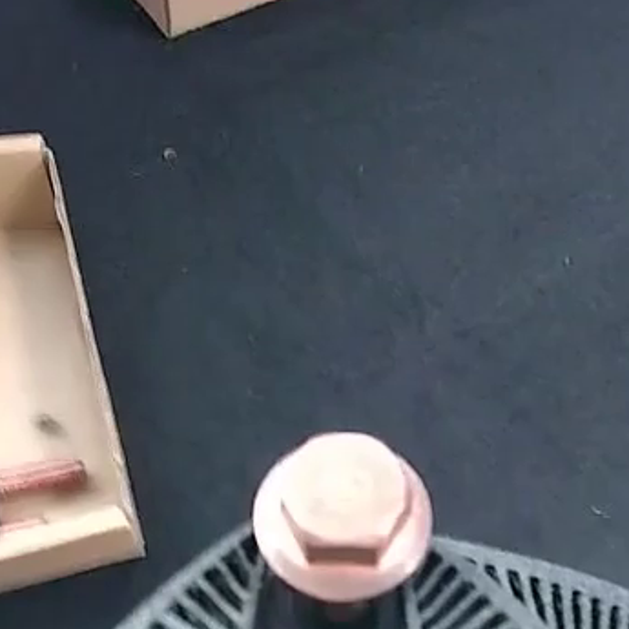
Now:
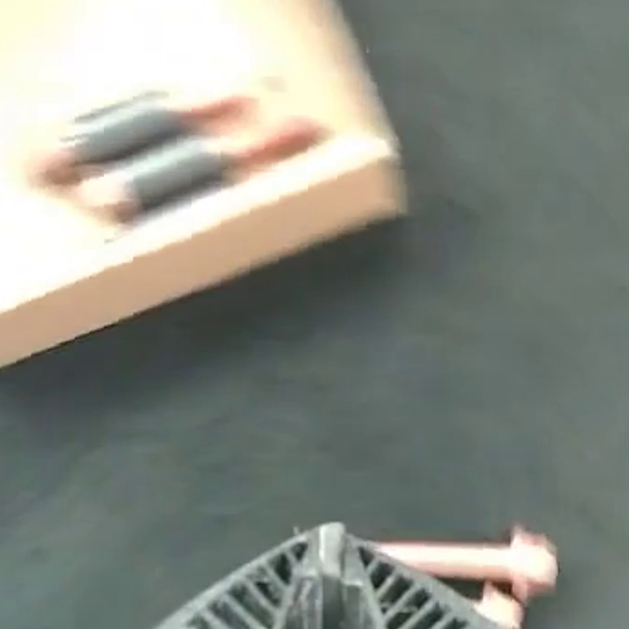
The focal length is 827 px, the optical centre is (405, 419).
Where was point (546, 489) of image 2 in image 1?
out of view
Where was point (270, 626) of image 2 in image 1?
on the gripper
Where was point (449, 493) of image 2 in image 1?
out of view
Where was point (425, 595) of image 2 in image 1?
on the gripper
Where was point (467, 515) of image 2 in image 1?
out of view
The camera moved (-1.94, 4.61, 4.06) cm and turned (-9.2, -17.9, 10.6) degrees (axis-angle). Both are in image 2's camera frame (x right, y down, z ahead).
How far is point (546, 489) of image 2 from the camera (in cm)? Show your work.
In image 1: out of view, so can't triangulate
Depth ≈ 24.5 cm
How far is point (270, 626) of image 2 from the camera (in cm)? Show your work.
In image 1: it moves with the camera, so can't triangulate
Depth ≈ 10.7 cm
